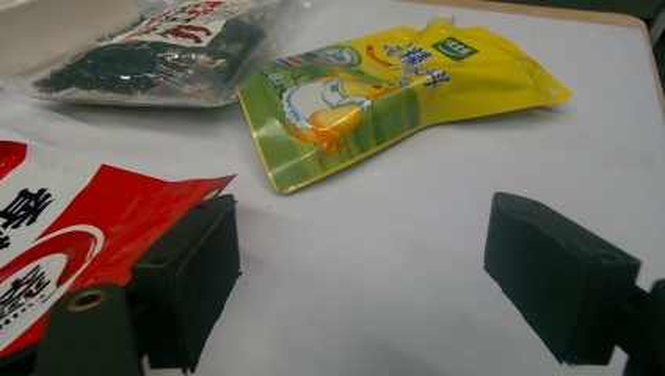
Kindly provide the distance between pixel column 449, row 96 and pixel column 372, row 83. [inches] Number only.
1.9
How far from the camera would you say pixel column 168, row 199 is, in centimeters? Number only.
18.4
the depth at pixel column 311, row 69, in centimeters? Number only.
23.3
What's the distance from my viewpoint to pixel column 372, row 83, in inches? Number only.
8.4
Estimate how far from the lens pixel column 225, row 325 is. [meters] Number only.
0.139
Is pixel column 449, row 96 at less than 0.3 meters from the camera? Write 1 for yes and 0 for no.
1
